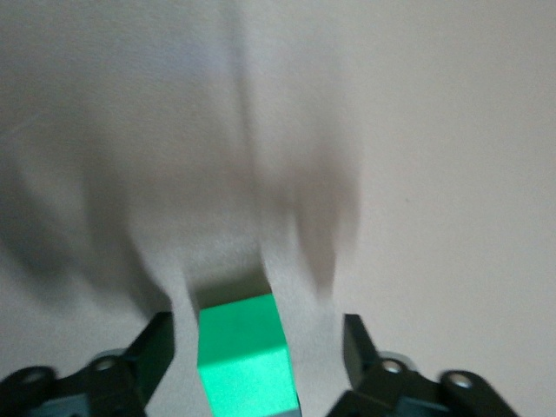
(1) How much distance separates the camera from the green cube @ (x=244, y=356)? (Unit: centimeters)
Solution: 12.4 centimeters
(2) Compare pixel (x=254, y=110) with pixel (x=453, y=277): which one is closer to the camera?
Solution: pixel (x=254, y=110)
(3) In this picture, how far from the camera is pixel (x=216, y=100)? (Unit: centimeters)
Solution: 12.3 centimeters
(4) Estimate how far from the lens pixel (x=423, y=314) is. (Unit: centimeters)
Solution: 18.3 centimeters
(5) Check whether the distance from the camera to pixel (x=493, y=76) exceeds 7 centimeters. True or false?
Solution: true
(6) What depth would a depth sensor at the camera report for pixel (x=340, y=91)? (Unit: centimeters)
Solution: 13.1 centimeters
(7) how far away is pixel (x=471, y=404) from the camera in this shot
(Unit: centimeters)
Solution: 9.0 centimeters
